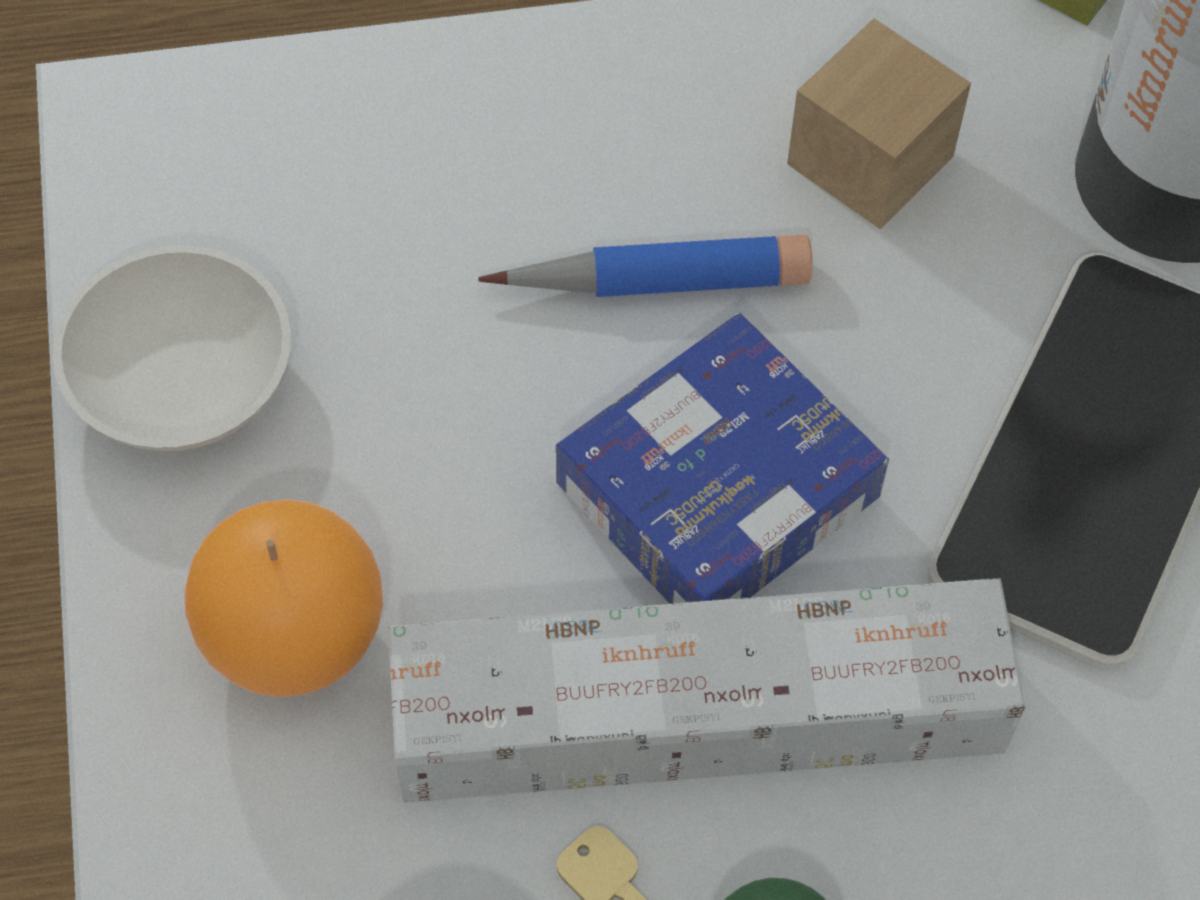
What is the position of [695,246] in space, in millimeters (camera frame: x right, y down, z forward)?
(34, -73, 826)

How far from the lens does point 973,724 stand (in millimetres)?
727

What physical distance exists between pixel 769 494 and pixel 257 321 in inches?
7.63

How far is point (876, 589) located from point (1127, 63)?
8.09 inches

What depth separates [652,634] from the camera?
728 mm

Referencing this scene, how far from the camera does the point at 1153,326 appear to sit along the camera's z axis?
0.823 meters

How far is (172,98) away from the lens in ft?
2.881

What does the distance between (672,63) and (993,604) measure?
26.9 cm

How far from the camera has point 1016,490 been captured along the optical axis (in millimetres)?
790

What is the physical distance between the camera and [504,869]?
0.732 m

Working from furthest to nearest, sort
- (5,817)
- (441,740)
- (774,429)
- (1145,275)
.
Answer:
(5,817)
(1145,275)
(774,429)
(441,740)

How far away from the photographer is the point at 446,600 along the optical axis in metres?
0.777

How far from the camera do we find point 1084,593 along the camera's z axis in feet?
2.532

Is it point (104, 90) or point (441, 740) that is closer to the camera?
point (441, 740)

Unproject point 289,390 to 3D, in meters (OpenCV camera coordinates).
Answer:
(-0.110, -0.021, 0.816)

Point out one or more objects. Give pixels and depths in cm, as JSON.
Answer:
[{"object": "bowl", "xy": [172, 347], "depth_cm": 82.0}]

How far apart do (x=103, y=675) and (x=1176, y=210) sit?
1.331 ft

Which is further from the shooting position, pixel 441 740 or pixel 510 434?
pixel 510 434
